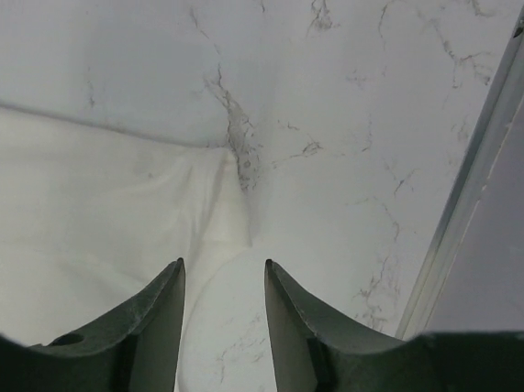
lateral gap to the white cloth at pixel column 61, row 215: left by 97 mm
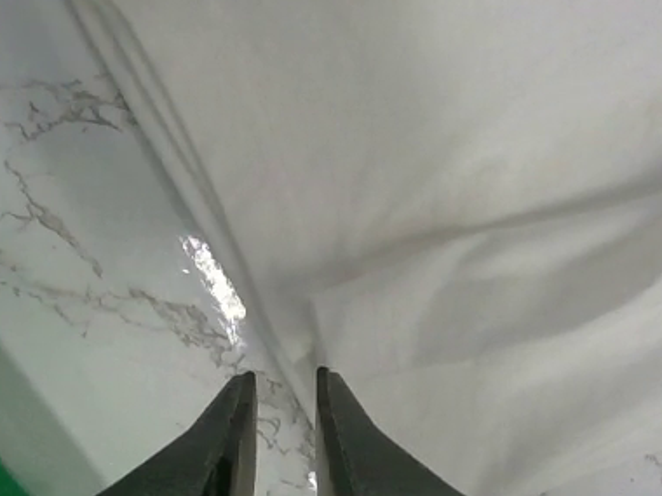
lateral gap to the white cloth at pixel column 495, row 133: right by 57 mm
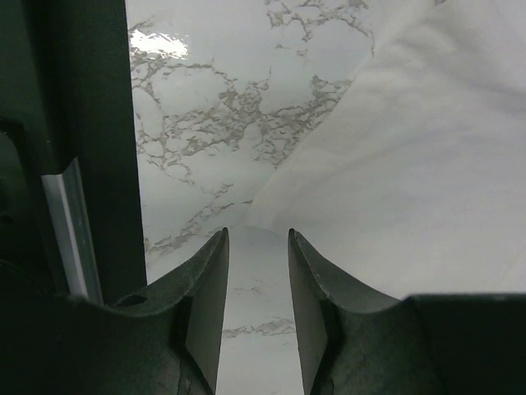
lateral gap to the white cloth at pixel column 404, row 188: right by 83 mm
